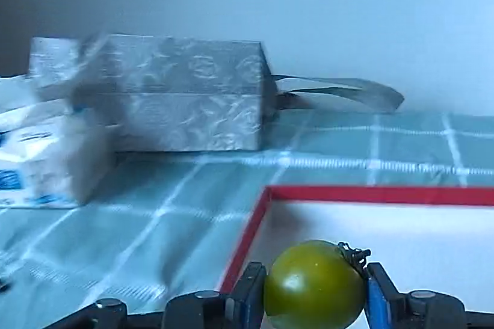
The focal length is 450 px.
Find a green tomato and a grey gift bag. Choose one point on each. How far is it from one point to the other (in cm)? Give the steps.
Green tomato: at (313, 295), depth ≈ 12.4 cm
Grey gift bag: at (160, 91), depth ≈ 46.9 cm
Difference in the image plane ≈ 20.5 cm
Depth difference = 46.9 − 12.4 = 34.5 cm
Distance = √(difference in the image plane² + depth difference²) = √(20.5² + 34.5²) = 40.1 cm
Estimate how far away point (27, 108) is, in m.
0.362
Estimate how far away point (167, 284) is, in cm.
29.3
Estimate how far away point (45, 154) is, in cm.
35.4
